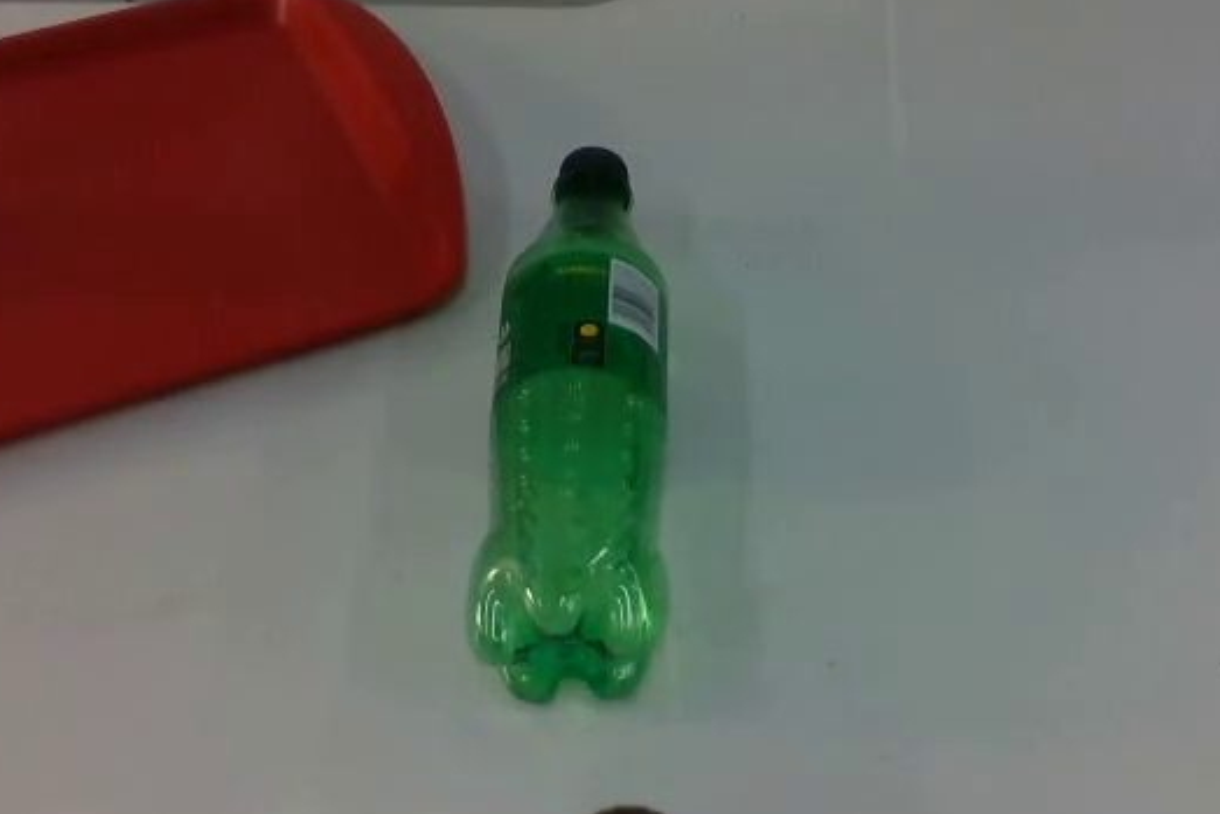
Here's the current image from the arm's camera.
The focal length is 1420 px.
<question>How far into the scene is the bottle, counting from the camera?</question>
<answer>42.6cm</answer>
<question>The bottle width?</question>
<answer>5.8cm</answer>
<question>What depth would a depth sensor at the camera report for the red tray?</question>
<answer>62.0cm</answer>
